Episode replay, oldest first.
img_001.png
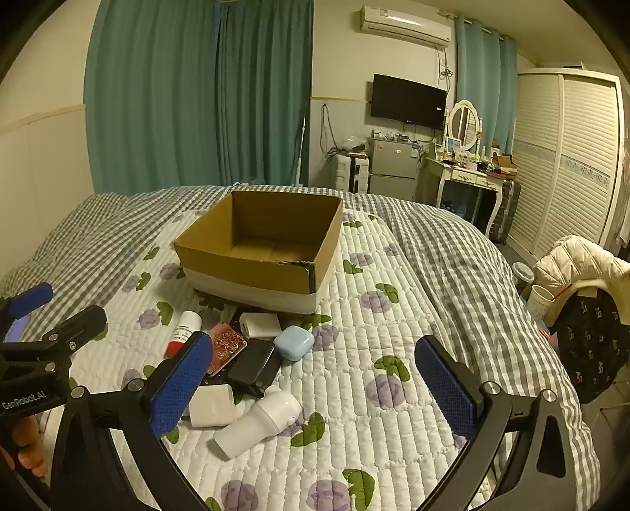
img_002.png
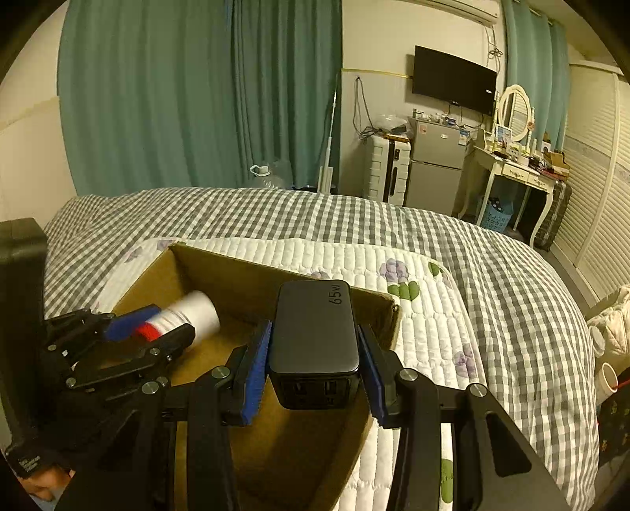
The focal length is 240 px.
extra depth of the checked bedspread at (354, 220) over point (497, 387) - 9.1 inches
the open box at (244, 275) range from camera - 7.8 inches
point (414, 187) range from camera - 62.7 inches
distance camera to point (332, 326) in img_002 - 4.4 inches
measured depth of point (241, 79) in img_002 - 62.1 inches
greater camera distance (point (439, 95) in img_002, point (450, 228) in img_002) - point (439, 95) in img_002
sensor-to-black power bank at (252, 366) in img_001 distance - 10.4 inches
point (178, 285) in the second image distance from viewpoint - 9.0 inches
